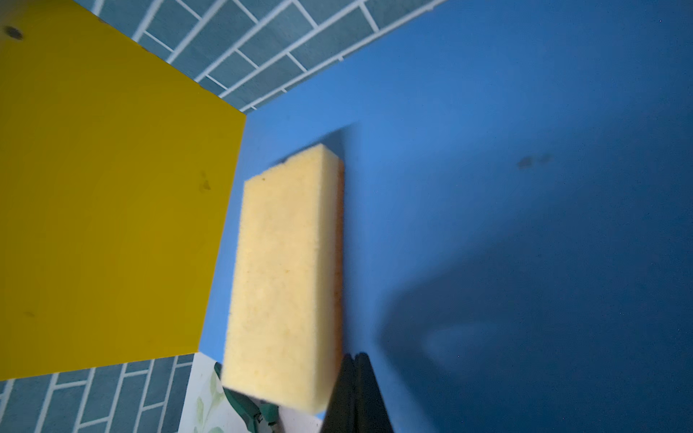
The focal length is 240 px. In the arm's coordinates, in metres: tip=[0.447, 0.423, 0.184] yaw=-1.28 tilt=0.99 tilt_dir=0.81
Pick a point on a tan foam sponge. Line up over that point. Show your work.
Tan foam sponge: pixel (285, 285)
Spot straight below the gripper: (374, 360)
Error right in the image ~ -0.036 m
Error up in the image ~ 0.031 m
Image right, in the arm's axes = (cos(yaw), sin(yaw)) = (cos(-1.28), sin(-1.28)) = (0.287, -0.958)
Image up, in the arm's axes = (-sin(yaw), cos(yaw)) = (0.958, 0.287)
Move = error right * image right + error up * image up = -0.036 * (0.287, -0.958) + 0.031 * (0.958, 0.287) = (0.019, 0.043) m
Target = tip + move = (0.447, 0.423) + (0.019, 0.043) = (0.466, 0.466) m
Length of the move = sqrt(0.019**2 + 0.043**2) = 0.047 m
Lined up to begin with (within 0.02 m)? 0.047 >= 0.02, so no
